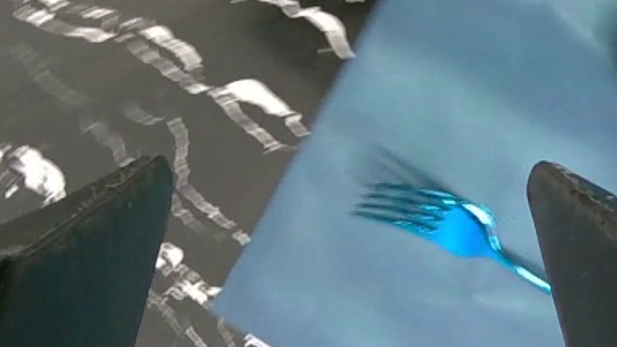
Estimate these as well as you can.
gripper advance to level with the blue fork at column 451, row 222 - 2 in.
